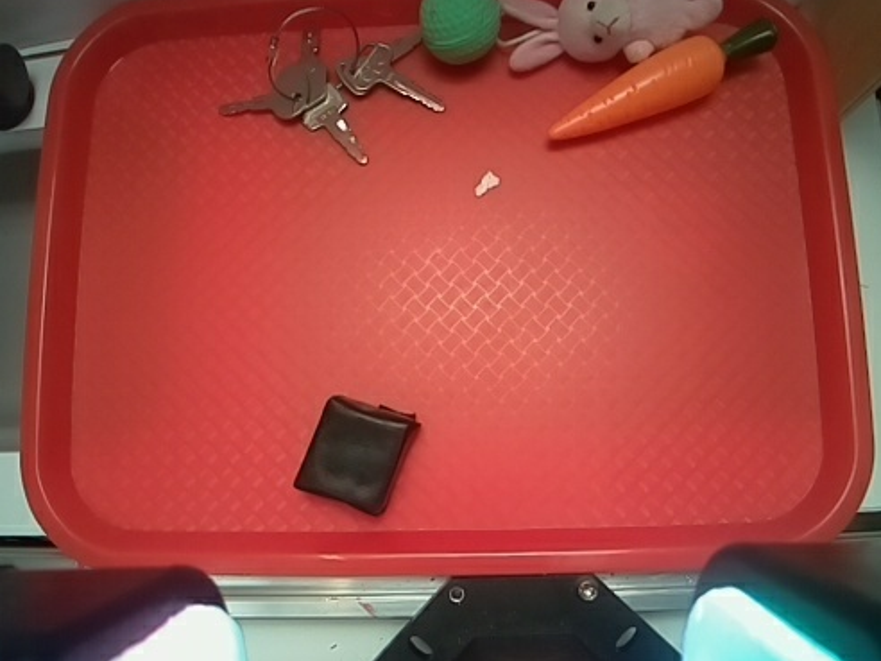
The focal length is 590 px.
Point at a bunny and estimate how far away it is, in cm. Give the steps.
Position in the image: (638, 13)
Endpoints: (518, 19), (721, 2)
Size in pixels = √((721 − 518)² + (19 − 2)²) = 204 px
Actual size ≈ 10.4 cm
Depth = focal length × actual size ÷ size in pixels = 590 × 10.4 ÷ 204 = 30.1 cm
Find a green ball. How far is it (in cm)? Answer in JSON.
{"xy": [459, 6], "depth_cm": 28.6}
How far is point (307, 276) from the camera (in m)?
0.304
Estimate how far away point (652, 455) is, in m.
0.291
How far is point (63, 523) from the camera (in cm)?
28.5
